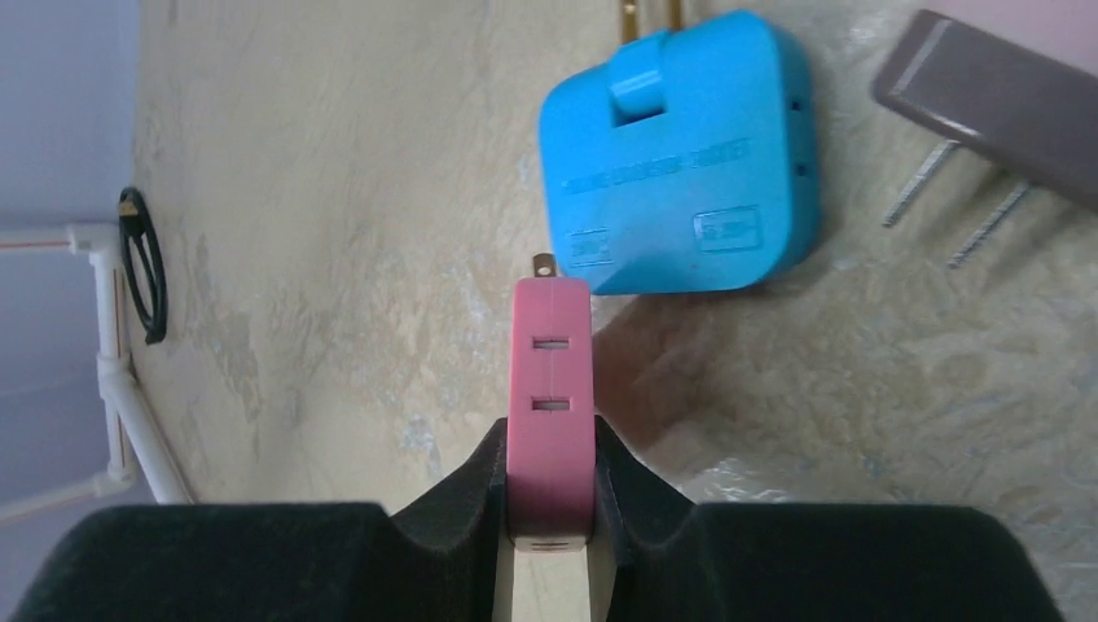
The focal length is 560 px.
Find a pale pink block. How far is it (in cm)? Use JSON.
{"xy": [550, 434], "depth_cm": 10.5}
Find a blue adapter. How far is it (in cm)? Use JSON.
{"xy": [680, 128], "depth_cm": 11.9}
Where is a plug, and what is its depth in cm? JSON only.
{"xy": [989, 71], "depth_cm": 7.8}
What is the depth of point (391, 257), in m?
0.239
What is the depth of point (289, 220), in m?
0.304
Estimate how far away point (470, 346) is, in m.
0.211
